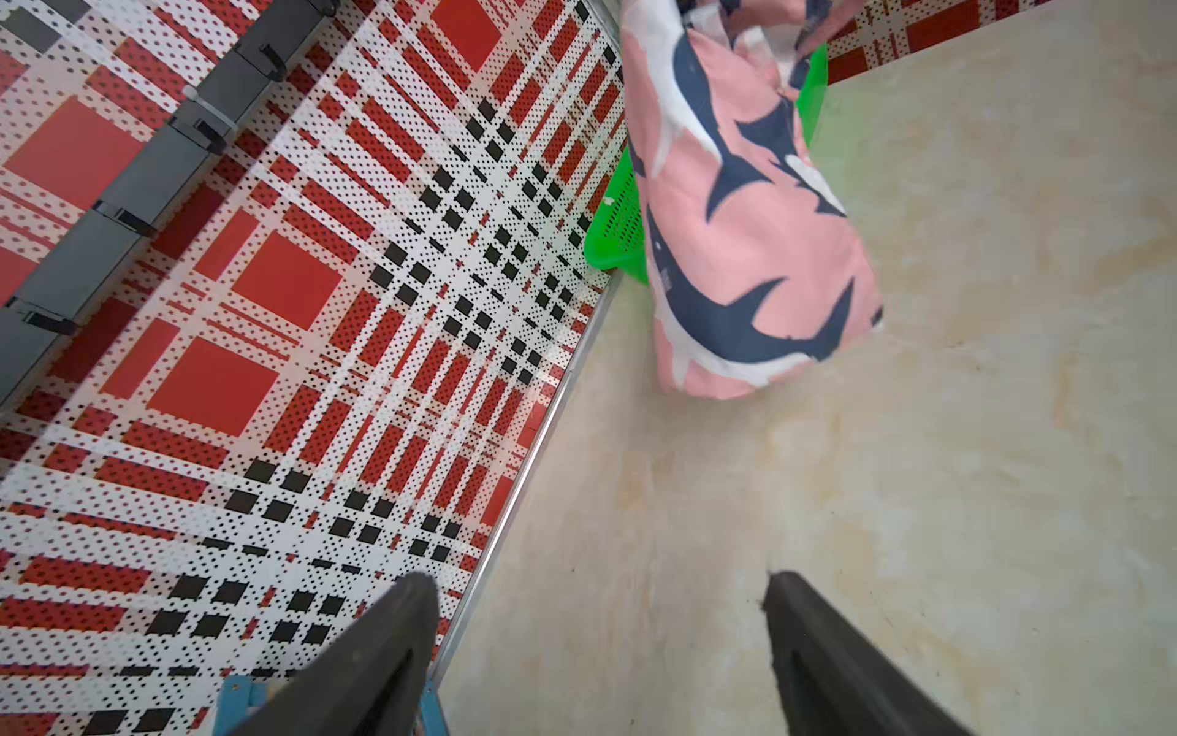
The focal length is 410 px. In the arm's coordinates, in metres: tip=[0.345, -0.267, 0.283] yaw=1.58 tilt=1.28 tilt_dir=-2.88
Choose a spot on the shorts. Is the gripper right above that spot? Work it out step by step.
Shorts: at (745, 222)
Spot straight below the gripper: (873, 689)
Gap right in the image ≈ 0.052 m, after correcting for the viewing angle (in raw pixels, the point is left of the landing spot)
Gap up in the image ≈ 0.185 m
Image right, in the arm's axes = (cos(yaw), sin(yaw)) = (cos(1.58), sin(1.58)) = (-0.009, 1.000)
Image up, in the arm's axes = (-sin(yaw), cos(yaw)) = (-1.000, -0.009)
Move = gap right × image right + gap up × image up = 0.052 × (-0.009, 1.000) + 0.185 × (-1.000, -0.009) = (-0.185, 0.050) m
New position = tip + move = (0.345, -0.267) + (-0.185, 0.050) = (0.160, -0.217) m
Distance to move = √((-0.185)² + 0.050²) = 0.192 m
Lined up (within 0.02 m)? 0.192 ≥ 0.02, so no
